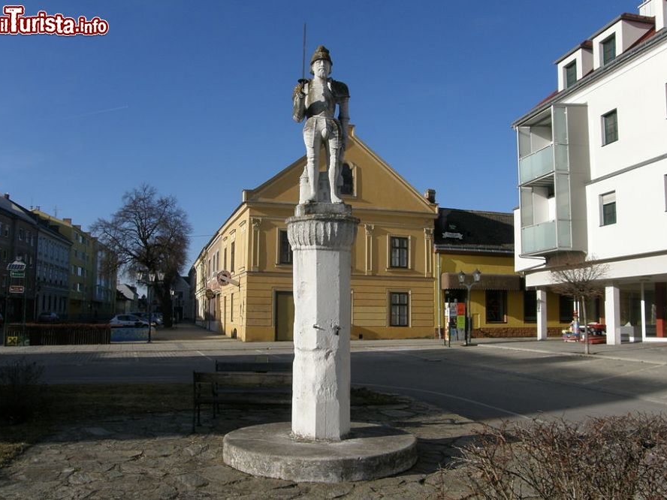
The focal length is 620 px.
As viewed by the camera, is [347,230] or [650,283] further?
[650,283]

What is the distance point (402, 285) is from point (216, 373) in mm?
24770

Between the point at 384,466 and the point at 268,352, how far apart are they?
61.2 ft

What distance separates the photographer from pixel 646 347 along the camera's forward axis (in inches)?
898

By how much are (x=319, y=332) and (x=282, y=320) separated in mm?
24593

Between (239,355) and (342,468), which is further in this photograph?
(239,355)

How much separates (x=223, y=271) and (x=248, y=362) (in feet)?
79.2

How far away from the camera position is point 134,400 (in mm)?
10791

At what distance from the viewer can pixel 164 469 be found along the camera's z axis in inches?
251

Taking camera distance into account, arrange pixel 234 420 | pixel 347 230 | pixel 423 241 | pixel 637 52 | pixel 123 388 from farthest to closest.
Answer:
pixel 423 241
pixel 637 52
pixel 123 388
pixel 234 420
pixel 347 230

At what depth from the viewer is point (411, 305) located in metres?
33.1

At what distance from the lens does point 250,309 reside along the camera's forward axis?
99.8ft

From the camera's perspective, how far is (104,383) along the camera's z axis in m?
13.5

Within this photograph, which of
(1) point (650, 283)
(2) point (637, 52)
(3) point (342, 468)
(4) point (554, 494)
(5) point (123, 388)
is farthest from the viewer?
(1) point (650, 283)

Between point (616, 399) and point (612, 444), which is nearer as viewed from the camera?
point (612, 444)

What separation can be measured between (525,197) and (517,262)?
13.4 ft

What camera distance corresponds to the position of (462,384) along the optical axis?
14910mm

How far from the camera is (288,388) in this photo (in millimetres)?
9348

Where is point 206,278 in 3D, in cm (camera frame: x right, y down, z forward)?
(-1177, 262, 5743)

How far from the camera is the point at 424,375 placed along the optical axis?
16797mm

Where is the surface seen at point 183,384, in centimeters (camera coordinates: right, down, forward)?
(-329, 294, 1353)

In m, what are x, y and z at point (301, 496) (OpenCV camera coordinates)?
(-0.28, 2.18, 5.46)

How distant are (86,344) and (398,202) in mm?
17164
